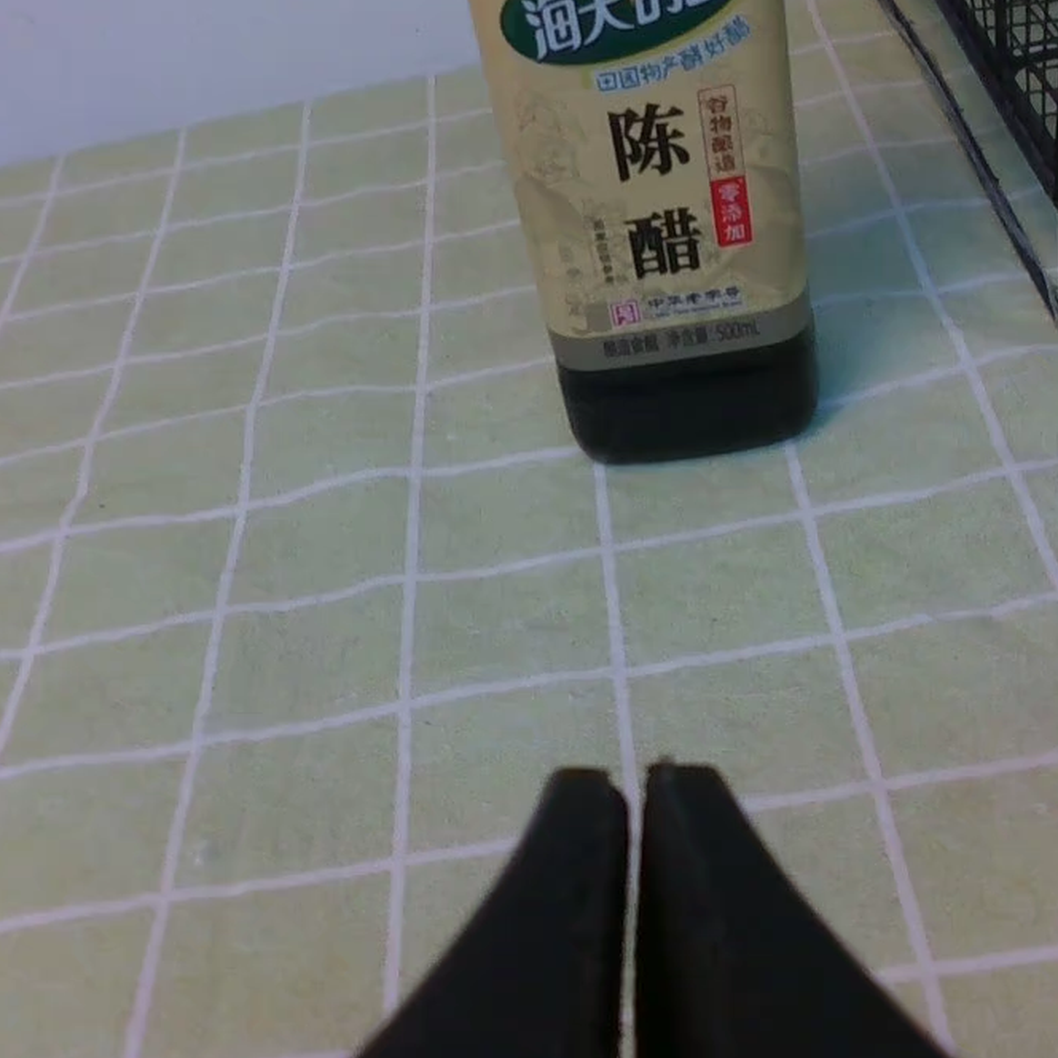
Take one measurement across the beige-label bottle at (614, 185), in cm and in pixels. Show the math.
True size: about 6.5 cm
Endpoints: (514, 195), (796, 169)
Size in pixels = sqrt((796 - 514)^2 + (195 - 169)^2) = 283 px
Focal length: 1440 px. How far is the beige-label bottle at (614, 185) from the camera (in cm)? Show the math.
Depth = focal length * true size / size in pixels = 1440 * 6.5 / 283 = 33.1 cm
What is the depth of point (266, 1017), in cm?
26.7
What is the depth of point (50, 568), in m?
0.380
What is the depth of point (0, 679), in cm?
34.9
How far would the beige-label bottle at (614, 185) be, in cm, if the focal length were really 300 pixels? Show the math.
Depth = focal length * true size / size in pixels = 300 * 6.5 / 283 = 6.9 cm
